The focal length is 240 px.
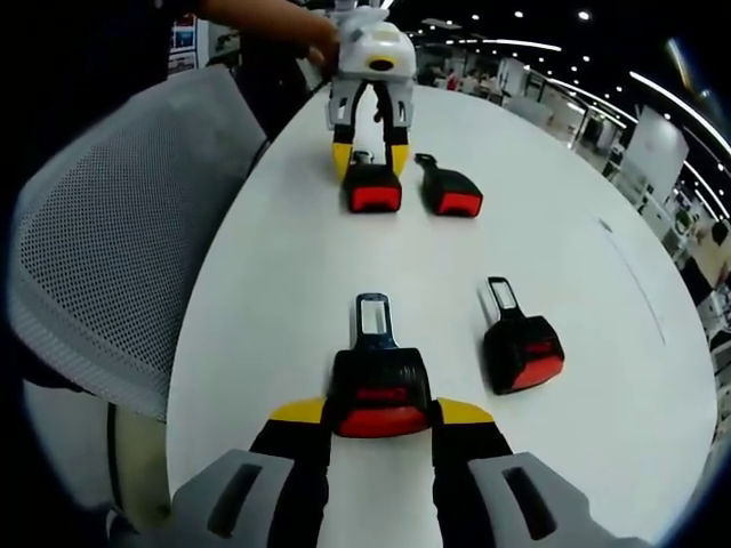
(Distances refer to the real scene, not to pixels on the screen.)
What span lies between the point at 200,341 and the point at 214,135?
285 millimetres

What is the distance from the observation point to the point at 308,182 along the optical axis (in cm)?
26.9

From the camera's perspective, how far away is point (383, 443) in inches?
4.60

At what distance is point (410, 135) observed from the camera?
1.327 feet

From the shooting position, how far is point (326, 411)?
8.8 centimetres

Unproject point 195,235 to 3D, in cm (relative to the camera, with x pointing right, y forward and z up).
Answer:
(-19.3, 20.8, 5.2)

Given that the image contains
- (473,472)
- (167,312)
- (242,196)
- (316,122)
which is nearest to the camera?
(473,472)

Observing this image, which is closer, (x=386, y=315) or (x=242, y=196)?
(x=386, y=315)

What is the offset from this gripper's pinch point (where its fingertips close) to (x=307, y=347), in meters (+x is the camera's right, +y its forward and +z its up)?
(-0.047, 0.024, 0.020)

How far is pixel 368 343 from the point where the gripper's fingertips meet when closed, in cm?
3.1

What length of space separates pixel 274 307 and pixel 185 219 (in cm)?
15.9

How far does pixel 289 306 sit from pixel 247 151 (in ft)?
1.010

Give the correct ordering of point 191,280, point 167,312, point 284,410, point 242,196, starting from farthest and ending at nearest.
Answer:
point 242,196 > point 191,280 > point 167,312 > point 284,410

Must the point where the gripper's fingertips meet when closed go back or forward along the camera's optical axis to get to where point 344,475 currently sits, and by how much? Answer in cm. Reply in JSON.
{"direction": "back", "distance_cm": 2.2}

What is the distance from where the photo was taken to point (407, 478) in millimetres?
104

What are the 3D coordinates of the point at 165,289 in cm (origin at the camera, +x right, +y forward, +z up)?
(-18.2, 15.3, -0.5)

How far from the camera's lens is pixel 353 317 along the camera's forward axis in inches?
6.50

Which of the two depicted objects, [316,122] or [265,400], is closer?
[265,400]

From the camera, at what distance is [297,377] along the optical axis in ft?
0.449

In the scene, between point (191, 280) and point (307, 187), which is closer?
point (191, 280)

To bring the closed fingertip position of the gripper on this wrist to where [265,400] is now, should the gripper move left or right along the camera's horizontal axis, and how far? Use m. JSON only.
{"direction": "left", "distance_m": 0.070}

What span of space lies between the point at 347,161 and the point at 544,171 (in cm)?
45.5

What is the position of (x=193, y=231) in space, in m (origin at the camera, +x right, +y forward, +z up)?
(-0.196, 0.206, 0.057)

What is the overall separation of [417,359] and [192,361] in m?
0.154

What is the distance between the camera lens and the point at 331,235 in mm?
212

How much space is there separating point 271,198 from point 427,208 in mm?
175

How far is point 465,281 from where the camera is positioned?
0.627 feet
